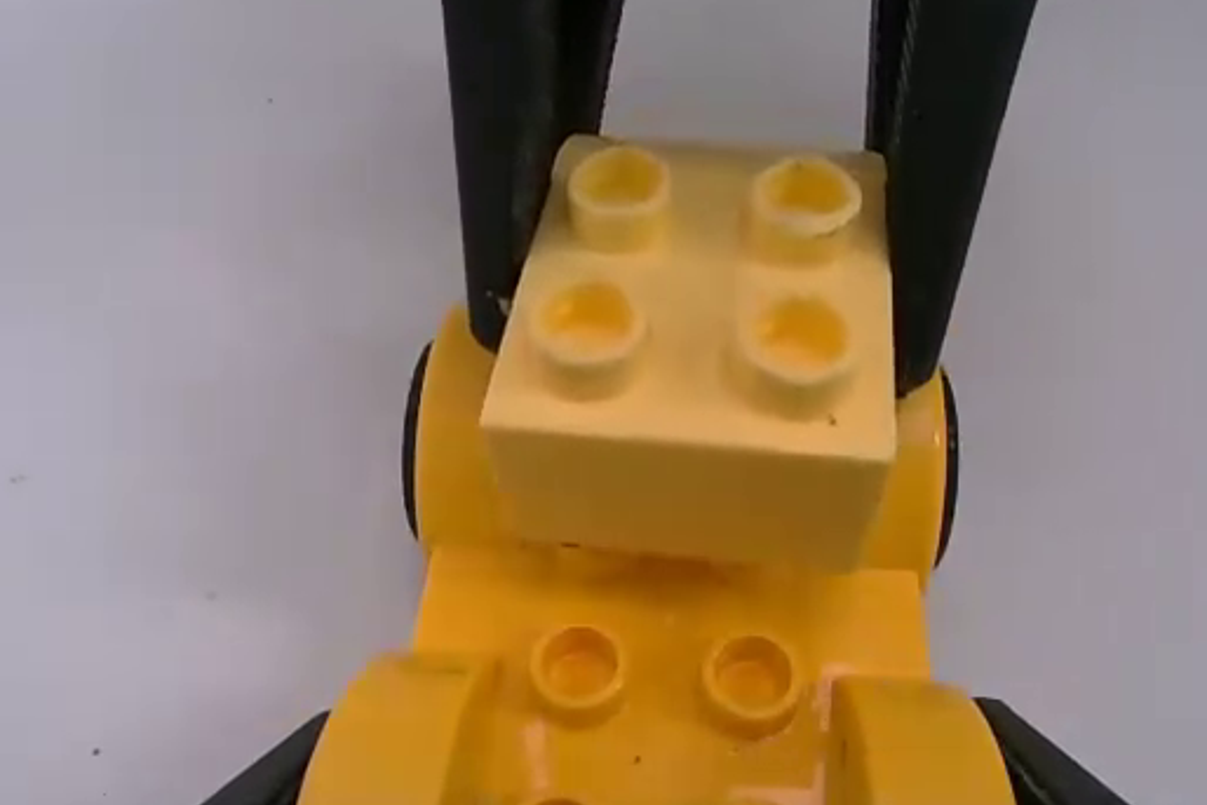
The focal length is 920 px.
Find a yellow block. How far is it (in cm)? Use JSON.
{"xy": [689, 400], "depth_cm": 7.6}
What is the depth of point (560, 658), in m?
0.092
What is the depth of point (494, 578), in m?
0.099
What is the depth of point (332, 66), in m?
0.189
